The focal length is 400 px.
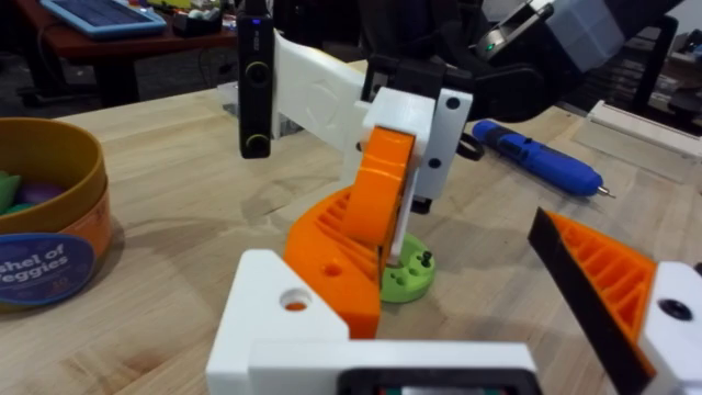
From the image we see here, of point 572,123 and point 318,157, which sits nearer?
point 318,157

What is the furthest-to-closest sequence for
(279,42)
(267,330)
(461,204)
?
(461,204), (279,42), (267,330)

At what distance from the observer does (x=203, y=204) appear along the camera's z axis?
421 millimetres

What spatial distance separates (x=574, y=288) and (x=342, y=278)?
70 millimetres

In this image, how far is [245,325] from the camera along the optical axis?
0.076 m

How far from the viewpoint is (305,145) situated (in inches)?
21.77

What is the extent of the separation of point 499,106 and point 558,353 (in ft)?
0.734

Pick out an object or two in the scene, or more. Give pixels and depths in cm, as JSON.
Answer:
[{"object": "bucket", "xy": [49, 219], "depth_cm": 26.2}]

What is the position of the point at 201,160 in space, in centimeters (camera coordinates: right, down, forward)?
(-17.8, -5.0, 48.5)

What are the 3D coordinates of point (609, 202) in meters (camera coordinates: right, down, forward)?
(0.365, 0.001, 0.557)

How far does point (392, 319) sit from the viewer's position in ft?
1.126

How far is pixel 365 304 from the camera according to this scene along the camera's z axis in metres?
0.089

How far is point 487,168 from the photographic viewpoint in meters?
0.582

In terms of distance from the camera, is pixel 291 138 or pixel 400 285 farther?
pixel 291 138

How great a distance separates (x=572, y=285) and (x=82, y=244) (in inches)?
12.29

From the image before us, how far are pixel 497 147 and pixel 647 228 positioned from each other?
220 millimetres

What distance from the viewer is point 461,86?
21.9 cm

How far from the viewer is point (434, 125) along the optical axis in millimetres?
216
